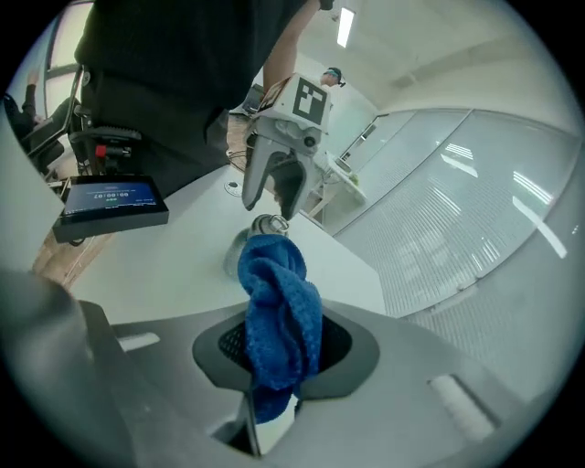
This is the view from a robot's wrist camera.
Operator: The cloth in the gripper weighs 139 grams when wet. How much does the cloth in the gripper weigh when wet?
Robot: The cloth weighs 139 grams when wet.
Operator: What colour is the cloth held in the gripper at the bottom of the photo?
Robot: Blue
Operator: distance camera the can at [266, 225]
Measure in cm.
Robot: 18.1 cm
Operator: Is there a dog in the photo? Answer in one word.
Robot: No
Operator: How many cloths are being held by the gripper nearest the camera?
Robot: One
